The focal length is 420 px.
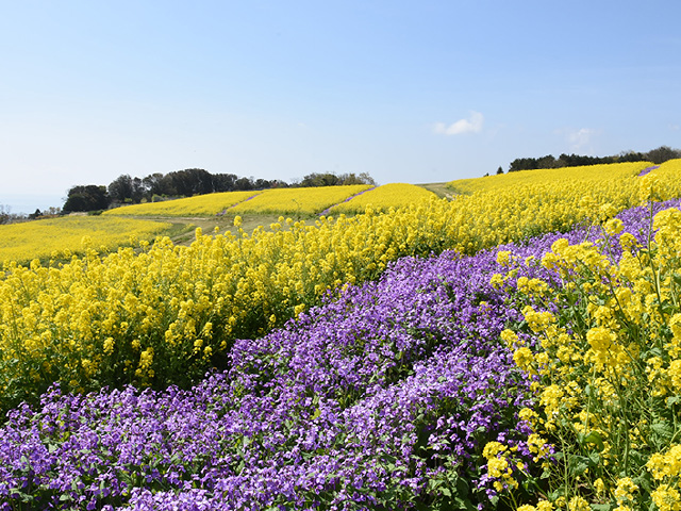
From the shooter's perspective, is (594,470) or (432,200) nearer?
(594,470)

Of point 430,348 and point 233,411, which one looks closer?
point 233,411

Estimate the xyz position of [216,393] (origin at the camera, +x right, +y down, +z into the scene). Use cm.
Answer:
(-149, 165, 507)

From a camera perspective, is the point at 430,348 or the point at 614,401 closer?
the point at 614,401

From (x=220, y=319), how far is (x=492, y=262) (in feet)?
15.4

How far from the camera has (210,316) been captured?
21.7 ft

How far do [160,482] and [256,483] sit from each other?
1095 mm

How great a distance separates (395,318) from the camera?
518 centimetres

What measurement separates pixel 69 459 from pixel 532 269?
5.73 metres

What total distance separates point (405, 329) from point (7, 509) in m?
3.90

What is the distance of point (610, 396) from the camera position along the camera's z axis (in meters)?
3.03

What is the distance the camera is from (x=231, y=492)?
2770mm

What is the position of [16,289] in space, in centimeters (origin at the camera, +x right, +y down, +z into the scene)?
(-615, 64, 801)

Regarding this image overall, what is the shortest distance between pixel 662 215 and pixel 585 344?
122cm

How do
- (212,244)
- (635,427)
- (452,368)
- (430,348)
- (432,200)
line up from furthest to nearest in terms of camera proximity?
(432,200) > (212,244) > (430,348) > (452,368) > (635,427)

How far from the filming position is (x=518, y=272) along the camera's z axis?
6055 millimetres

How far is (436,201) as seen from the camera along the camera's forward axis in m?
13.4

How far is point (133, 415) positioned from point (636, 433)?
4.28 metres

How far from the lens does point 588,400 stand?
2.96 meters

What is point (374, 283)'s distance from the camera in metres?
7.75

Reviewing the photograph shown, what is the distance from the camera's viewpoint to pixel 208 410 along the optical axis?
4.50 meters

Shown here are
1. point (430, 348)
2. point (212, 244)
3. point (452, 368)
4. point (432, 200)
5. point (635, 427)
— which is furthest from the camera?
point (432, 200)

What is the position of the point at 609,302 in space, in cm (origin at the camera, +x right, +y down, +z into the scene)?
(222, 39, 348)
